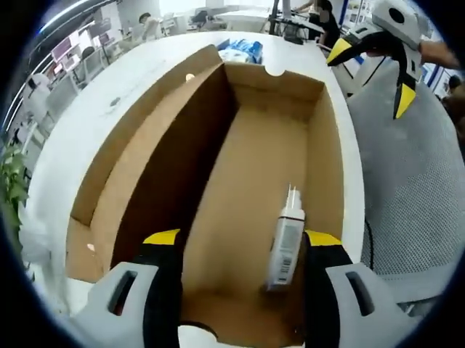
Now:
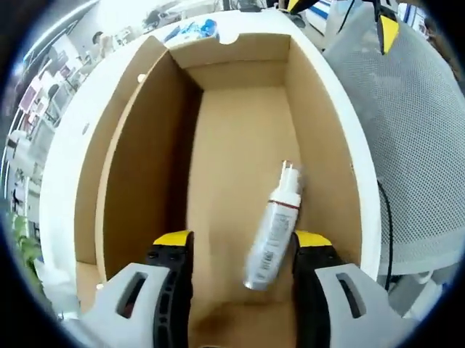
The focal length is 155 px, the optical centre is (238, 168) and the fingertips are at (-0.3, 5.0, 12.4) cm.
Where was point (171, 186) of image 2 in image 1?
[191, 182]
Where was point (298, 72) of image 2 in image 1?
[322, 116]
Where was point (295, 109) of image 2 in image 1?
[311, 145]
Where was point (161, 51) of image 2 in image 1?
[216, 62]
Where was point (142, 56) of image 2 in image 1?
[198, 59]
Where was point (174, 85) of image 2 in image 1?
[218, 94]
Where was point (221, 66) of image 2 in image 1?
[261, 90]
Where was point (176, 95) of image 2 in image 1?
[218, 104]
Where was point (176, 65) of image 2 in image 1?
[225, 78]
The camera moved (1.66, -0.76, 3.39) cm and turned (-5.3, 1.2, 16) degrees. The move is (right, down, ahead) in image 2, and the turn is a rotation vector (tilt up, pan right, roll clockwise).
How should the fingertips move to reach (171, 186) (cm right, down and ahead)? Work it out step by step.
Same point in image 1: (191, 182)
Lens distortion: too large to triangulate
Estimated depth ≈ 15.5 cm
Right of the camera ≈ -7.3 cm
Down from the camera ≈ 2.0 cm
Offset = (right, down, depth) − fingertips = (-7.3, 2.0, 15.5) − (-0.3, 5.0, 12.4) = (-7.0, -3.0, 3.1) cm
If I closed now, would that point be between the fingertips? no
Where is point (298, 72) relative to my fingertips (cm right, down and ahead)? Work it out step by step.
Same point in image 1: (322, 116)
Lens distortion: too large to triangulate
Estimated depth ≈ 13.4 cm
Right of the camera ≈ 6.4 cm
Down from the camera ≈ -10.4 cm
Offset = (right, down, depth) − fingertips = (6.4, -10.4, 13.4) − (-0.3, 5.0, 12.4) = (6.7, -15.4, 1.0) cm
If I closed now, would that point be between the fingertips? no
